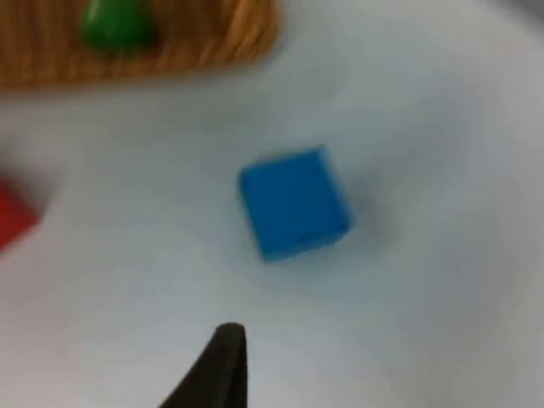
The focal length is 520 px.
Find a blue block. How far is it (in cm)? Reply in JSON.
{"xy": [295, 206], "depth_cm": 26.9}
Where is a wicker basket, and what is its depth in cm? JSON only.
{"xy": [205, 34], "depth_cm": 33.3}
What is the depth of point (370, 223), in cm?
32.0
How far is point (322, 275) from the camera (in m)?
0.309
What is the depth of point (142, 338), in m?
0.292
